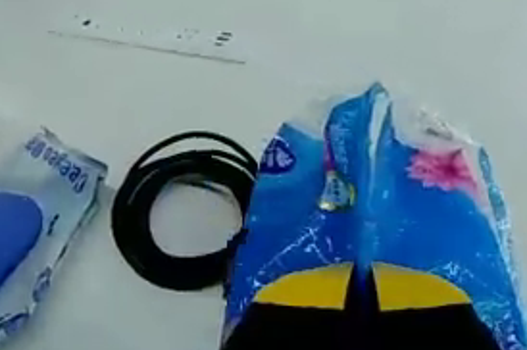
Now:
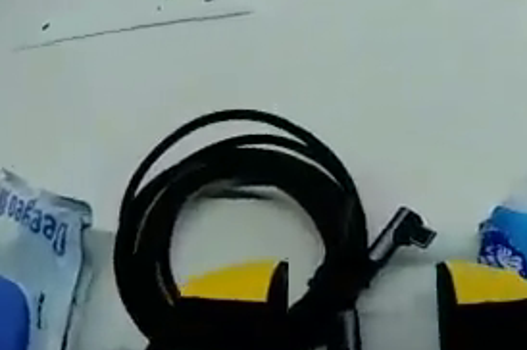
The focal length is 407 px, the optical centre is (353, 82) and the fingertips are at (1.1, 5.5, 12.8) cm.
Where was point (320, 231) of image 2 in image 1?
[242, 218]
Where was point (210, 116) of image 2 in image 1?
[199, 133]
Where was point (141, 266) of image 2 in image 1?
[131, 213]
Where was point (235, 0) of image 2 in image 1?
[238, 51]
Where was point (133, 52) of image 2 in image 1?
[152, 70]
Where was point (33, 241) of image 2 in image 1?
[59, 180]
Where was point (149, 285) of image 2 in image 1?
[133, 224]
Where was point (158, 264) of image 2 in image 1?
[144, 215]
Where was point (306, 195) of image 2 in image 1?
[241, 196]
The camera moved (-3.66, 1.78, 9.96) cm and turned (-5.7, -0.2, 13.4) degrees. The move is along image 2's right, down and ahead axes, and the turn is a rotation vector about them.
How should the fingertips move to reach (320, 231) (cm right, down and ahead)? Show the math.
Same point in image 1: (242, 218)
Lens distortion: too large to triangulate
Depth ~ 14.9 cm
Right of the camera ~ -1.3 cm
Down from the camera ~ 5.7 cm
Offset = (right, down, depth) - fingertips = (-1.3, 5.7, 14.9) - (1.1, 5.5, 12.8) = (-2.4, 0.2, 2.1) cm
Is that point where the fingertips would close? no
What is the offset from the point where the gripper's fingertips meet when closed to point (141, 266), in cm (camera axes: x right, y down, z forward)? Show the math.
Same point in image 1: (131, 213)
Lens distortion: too large to triangulate
Depth ~ 14.2 cm
Right of the camera ~ -9.0 cm
Down from the camera ~ 7.7 cm
Offset = (right, down, depth) - fingertips = (-9.0, 7.7, 14.2) - (1.1, 5.5, 12.8) = (-10.1, 2.2, 1.4) cm
Is that point where the fingertips would close? no
